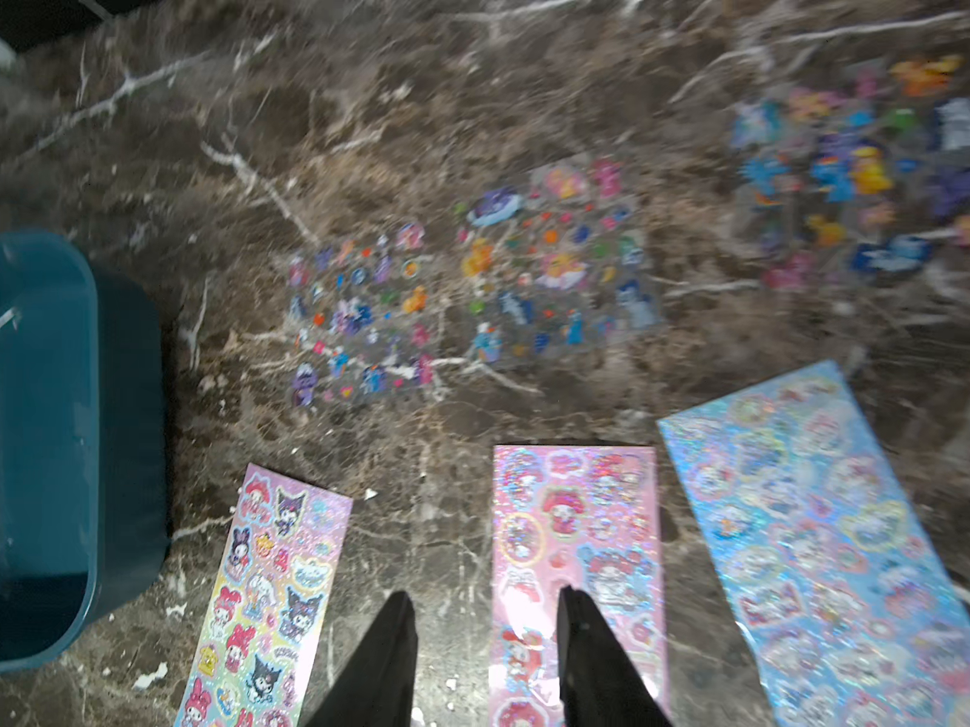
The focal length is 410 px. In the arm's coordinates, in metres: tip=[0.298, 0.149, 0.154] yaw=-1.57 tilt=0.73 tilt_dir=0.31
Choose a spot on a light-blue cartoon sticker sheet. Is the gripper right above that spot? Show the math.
Light-blue cartoon sticker sheet: at (850, 612)
Where the gripper would land: (551, 528)
Offset right in the picture ~ 0.137 m
Offset up in the picture ~ -0.030 m
Picture right, in the arm's axes = (cos(yaw), sin(yaw)) = (cos(-1.57), sin(-1.57)) = (0.001, -1.000)
Picture up, in the arm's axes = (-sin(yaw), cos(yaw)) = (1.000, 0.001)
Move = offset right * picture right + offset up * picture up = 0.137 * (0.001, -1.000) + (-0.030) * (1.000, 0.001) = (-0.030, -0.137) m
Target = tip + move = (0.298, 0.149) + (-0.030, -0.137) = (0.268, 0.012) m
Length of the move = sqrt((-0.030)**2 + (-0.137)**2) = 0.140 m
Lined up (within 0.02 m)? 0.140 >= 0.02, so no
